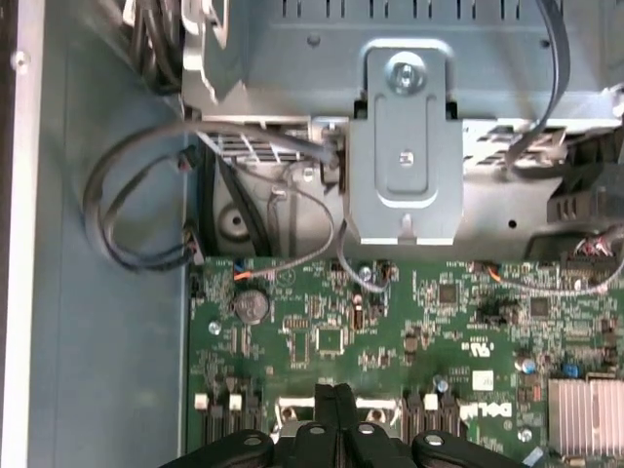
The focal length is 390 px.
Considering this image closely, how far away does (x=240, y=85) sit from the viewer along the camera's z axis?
0.164 m

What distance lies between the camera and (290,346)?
0.795ft

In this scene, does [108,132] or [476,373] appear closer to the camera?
[108,132]

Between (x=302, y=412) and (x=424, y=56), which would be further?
(x=302, y=412)

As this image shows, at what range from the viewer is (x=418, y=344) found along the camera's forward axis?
241mm

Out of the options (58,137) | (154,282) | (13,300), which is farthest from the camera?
(154,282)

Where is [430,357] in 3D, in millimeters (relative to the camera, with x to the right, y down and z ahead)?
(74, 75, 241)

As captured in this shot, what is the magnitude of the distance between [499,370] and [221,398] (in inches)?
6.87

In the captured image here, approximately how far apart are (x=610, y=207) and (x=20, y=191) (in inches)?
8.57

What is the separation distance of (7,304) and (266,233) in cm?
17.4

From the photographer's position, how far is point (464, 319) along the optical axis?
0.792 feet

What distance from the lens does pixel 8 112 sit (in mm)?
97

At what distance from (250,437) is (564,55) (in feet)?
0.534

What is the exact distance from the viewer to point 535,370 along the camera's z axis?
0.787ft

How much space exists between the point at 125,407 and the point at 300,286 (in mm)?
115

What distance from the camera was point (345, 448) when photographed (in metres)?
0.110

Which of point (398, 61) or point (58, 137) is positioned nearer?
point (58, 137)

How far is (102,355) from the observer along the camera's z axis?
149 mm

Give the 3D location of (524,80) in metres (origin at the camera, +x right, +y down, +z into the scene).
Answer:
(0.091, -0.068, 0.163)

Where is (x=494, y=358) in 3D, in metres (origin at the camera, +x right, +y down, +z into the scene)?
(0.115, 0.075, 0.240)

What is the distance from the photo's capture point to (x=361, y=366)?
0.792ft

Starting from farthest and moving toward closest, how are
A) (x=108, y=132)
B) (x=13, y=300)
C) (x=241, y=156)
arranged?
(x=241, y=156), (x=108, y=132), (x=13, y=300)
